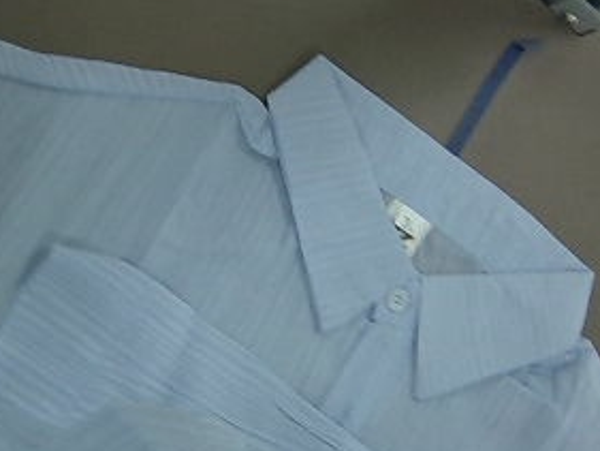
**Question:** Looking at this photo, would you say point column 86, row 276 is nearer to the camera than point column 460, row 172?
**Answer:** yes

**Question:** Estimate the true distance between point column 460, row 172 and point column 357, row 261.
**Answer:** 0.079 m

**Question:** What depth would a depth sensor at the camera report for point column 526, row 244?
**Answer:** 0.554 m

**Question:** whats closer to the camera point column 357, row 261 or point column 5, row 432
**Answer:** point column 5, row 432

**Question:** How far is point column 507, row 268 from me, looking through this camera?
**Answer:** 0.547 m

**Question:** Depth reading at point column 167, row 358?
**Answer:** 0.458 m

